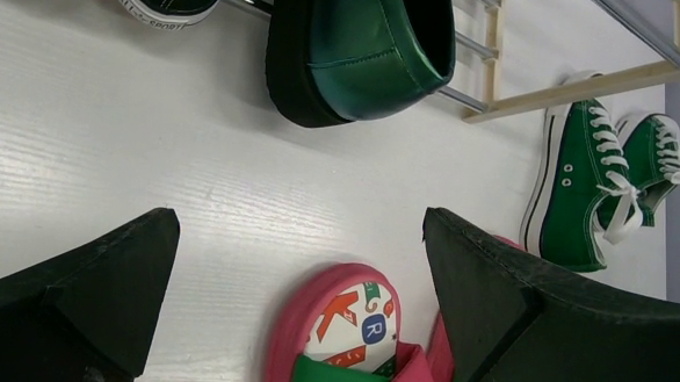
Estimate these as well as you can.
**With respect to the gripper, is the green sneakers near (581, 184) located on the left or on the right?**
right

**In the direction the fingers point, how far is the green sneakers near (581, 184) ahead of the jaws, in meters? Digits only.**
0.201

